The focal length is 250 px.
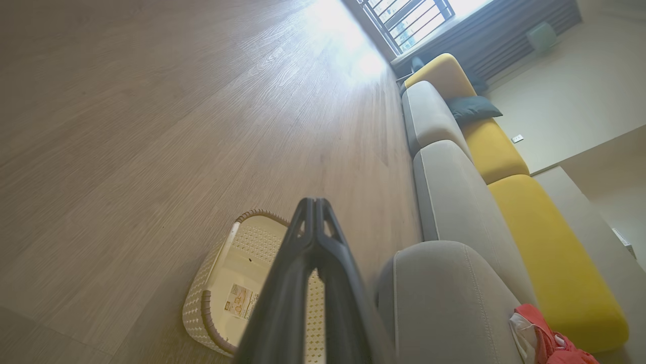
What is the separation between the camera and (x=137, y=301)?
15.63 inches

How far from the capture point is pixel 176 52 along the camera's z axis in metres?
0.721

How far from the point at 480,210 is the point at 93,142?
1.507 meters

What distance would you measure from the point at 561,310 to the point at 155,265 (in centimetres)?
172.3

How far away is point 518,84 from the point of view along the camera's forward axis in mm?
2935

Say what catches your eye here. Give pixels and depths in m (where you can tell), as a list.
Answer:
- barred window [409, 15]
- dark pillow [471, 107]: 2.530 m

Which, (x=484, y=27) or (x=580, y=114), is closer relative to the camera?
(x=580, y=114)

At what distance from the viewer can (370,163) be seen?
135.8 centimetres

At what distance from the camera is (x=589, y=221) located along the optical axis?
1.570m

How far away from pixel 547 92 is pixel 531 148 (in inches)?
32.06

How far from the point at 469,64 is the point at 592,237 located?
265.5 cm

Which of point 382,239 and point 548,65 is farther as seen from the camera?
point 548,65

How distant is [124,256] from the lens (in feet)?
1.359

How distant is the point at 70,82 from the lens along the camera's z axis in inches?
18.82

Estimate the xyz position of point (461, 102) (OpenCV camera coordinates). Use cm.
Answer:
(153.2, -78.4, 265.6)

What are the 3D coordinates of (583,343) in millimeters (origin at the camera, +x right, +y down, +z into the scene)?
(1248, 798, 1075)

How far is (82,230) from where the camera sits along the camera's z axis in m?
0.388

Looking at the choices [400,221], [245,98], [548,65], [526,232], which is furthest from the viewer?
[548,65]
